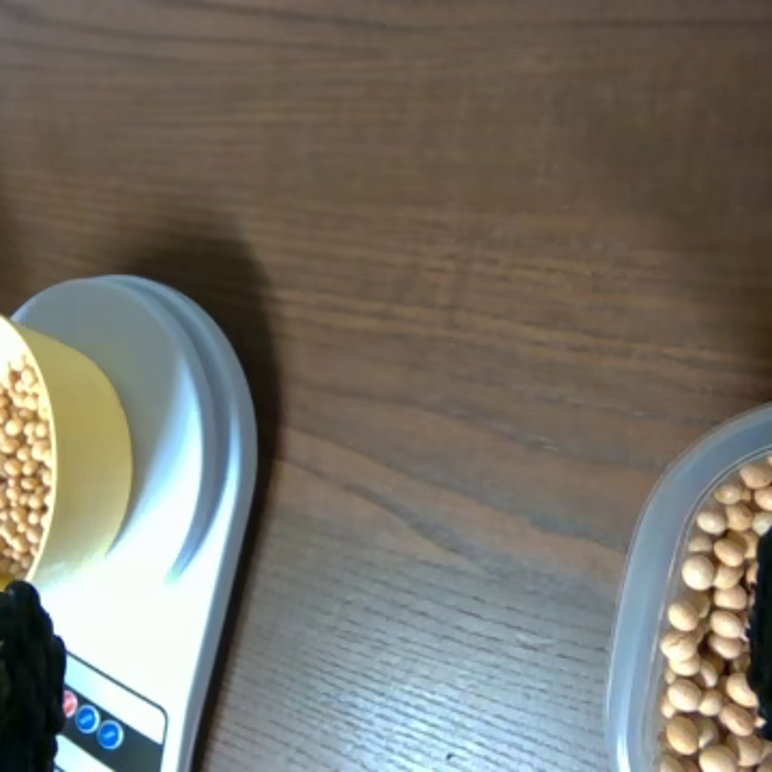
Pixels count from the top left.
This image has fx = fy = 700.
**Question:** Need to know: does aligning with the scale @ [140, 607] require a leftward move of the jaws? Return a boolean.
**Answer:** True

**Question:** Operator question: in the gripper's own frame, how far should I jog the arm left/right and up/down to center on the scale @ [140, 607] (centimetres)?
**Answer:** You'd move 9.6cm to the left and 12.6cm down.

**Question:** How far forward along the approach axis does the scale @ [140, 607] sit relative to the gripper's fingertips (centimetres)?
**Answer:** Still 14.2cm.

